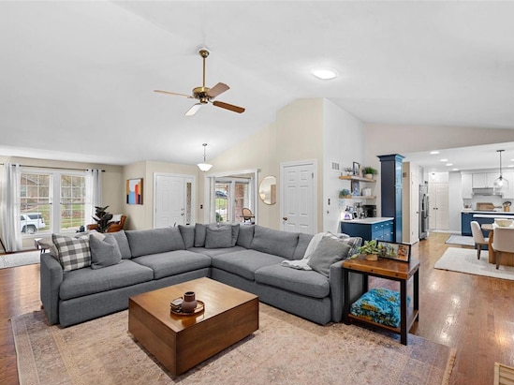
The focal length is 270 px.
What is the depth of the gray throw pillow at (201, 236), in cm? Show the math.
Edge pixels: (200, 223), (198, 247)
Real span ~ 39.3 cm
Span in the image = sqrt((200 - 198)**2 + (247 - 223)**2) = 24 px
Depth = focal length * real span / span in the image = 270 * 39.3 / 24 = 442.1 cm
